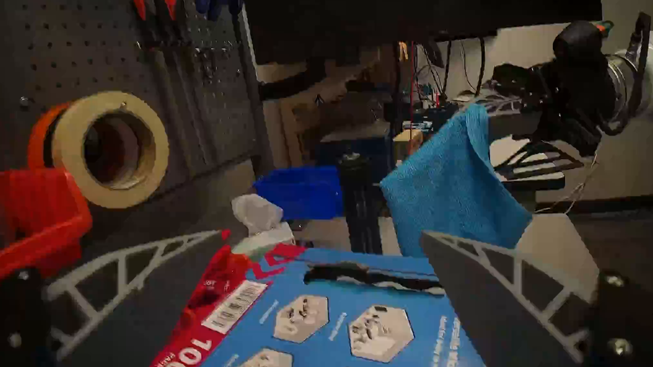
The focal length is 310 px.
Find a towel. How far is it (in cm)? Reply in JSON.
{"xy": [444, 188], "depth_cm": 28.3}
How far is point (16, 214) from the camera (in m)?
0.255
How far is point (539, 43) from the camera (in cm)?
187.9
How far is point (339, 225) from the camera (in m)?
0.738
